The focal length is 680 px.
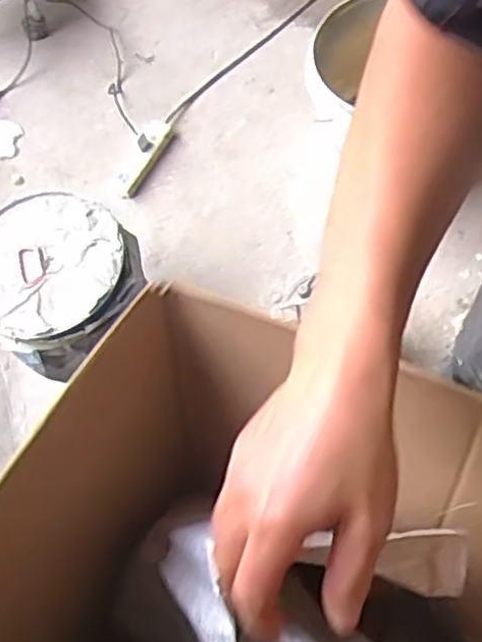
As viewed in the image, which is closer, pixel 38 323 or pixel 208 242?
pixel 38 323

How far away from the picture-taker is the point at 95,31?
1.743 meters

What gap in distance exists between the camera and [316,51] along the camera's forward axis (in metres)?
1.248

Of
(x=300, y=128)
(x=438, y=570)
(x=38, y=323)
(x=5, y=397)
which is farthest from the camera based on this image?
(x=300, y=128)

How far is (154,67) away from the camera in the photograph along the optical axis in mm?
1636

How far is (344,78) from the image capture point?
4.380 ft

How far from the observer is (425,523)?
0.510 meters

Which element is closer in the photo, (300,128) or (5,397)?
(5,397)

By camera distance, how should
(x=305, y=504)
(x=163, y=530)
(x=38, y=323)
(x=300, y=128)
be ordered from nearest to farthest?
(x=305, y=504), (x=163, y=530), (x=38, y=323), (x=300, y=128)

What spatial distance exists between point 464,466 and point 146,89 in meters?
1.396

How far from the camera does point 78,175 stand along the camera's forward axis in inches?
62.84

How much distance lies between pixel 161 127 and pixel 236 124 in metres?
0.178

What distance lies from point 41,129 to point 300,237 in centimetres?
71.3

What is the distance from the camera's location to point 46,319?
1083 mm

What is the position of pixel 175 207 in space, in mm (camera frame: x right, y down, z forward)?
(-144, -254, 1510)

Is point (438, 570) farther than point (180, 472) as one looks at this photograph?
No

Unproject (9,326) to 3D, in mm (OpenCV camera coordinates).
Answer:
(-364, 7, 1090)

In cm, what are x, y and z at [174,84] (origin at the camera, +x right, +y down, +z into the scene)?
(-15.7, -56.6, 160.2)

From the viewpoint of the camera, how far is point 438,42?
314mm

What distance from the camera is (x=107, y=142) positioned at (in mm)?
1609

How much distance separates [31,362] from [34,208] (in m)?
0.264

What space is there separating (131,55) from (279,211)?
577 mm

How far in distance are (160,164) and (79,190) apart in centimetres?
20.3
